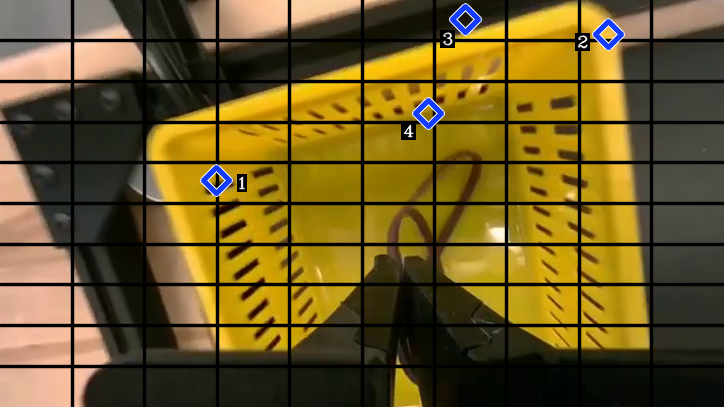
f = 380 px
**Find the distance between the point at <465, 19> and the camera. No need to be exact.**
0.12 meters.

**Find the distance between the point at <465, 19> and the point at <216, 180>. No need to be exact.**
0.09 meters.

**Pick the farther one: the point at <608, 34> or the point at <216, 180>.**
The point at <216, 180>.

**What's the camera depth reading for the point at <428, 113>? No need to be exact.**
0.13 meters.

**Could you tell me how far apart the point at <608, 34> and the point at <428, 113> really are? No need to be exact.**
0.06 meters.

